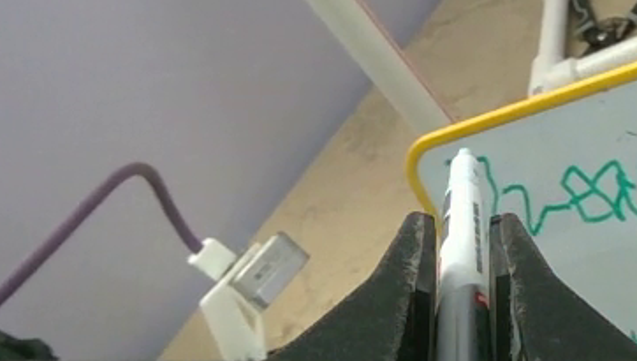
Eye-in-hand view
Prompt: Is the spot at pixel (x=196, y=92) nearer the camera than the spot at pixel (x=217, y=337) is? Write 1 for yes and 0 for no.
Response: 0

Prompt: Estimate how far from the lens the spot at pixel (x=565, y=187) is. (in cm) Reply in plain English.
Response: Depth: 31.7 centimetres.

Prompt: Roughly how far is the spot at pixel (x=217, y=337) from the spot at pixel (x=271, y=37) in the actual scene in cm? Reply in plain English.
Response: Around 56.5 centimetres.

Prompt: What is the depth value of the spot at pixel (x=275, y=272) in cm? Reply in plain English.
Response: Maybe 42.1 centimetres.

